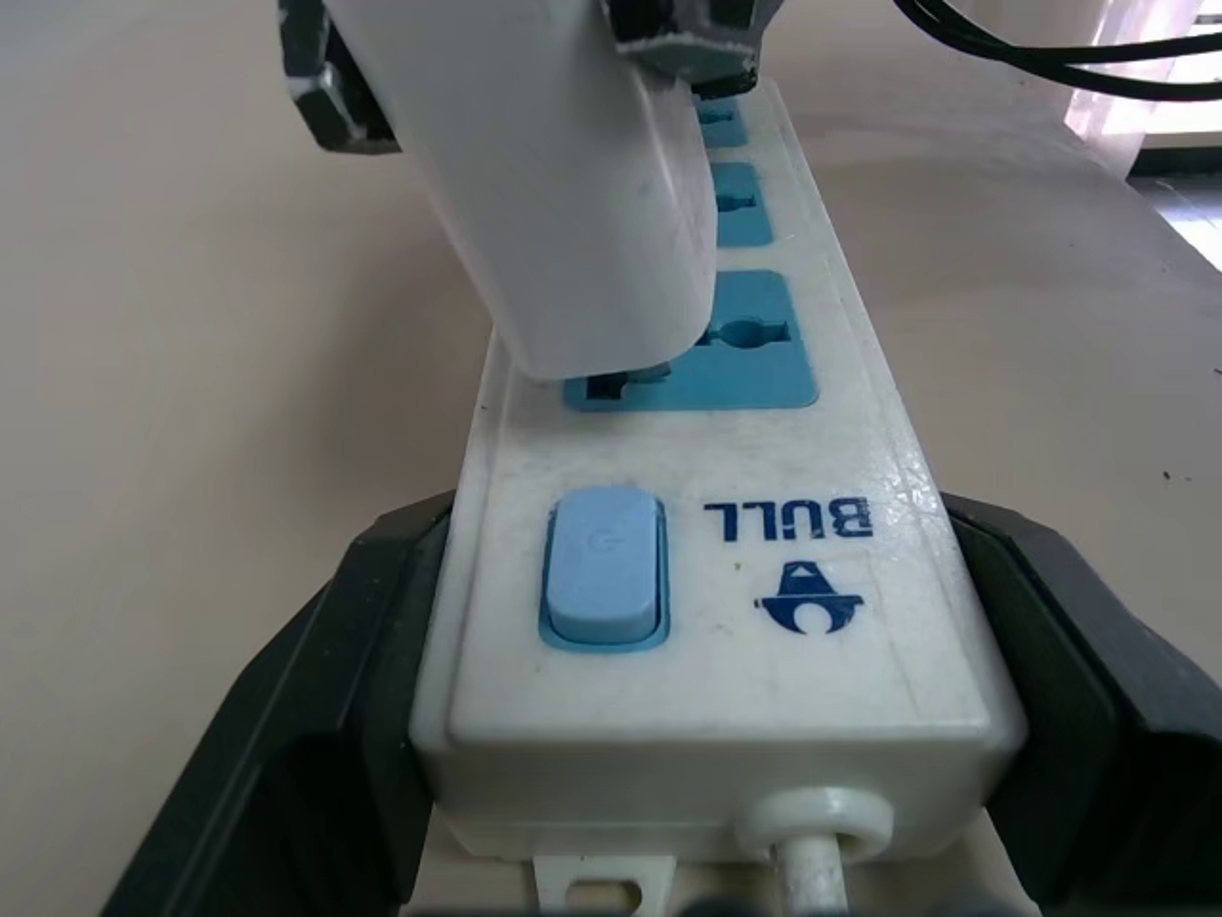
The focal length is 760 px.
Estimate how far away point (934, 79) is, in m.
0.26
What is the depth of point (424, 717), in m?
0.07
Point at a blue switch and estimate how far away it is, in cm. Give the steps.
Location: (604, 577)
Opposite edges: (547, 569), (663, 569)
Apparent span = 663 - 547 = 116 px
Real span ≈ 1.1 cm
Distance = focal length × real span / apparent span = 760 × 1.1 / 116 = 7.2 cm
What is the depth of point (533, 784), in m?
0.07
